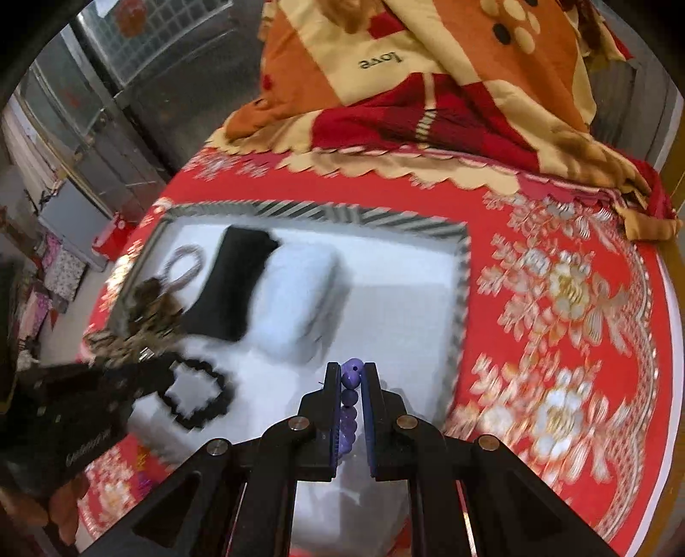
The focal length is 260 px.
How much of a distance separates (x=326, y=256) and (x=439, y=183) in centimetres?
15.2

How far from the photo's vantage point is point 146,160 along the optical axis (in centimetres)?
77.1

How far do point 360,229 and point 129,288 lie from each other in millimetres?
270

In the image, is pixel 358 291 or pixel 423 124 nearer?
pixel 358 291

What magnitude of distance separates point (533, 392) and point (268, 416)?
18.9cm

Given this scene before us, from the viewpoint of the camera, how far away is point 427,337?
173 millimetres

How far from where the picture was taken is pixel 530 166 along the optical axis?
0.21 m

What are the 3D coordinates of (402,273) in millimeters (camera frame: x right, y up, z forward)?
(43, 23, 196)

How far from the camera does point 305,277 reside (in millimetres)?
169

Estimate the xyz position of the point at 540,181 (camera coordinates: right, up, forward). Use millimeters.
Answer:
(215, 135, 207)

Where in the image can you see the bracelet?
(349,399)

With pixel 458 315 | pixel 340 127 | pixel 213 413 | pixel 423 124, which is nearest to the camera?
pixel 458 315

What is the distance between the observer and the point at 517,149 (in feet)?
0.70

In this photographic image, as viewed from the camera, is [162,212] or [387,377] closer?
[387,377]

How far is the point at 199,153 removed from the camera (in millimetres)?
375

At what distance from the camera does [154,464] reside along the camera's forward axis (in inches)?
6.63

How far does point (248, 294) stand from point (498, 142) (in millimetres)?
309

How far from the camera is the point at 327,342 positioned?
18.6 cm
